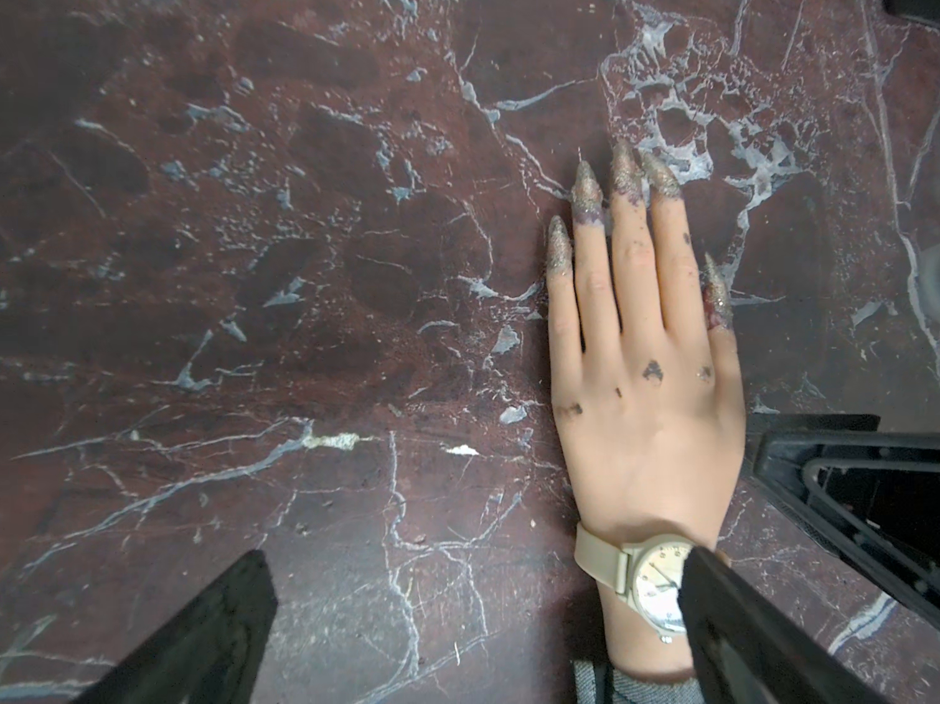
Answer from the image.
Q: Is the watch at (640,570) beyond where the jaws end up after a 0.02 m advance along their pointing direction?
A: Yes
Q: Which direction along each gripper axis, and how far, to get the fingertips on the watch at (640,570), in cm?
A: 6.5 cm to the right / 6.4 cm down / 4.4 cm forward
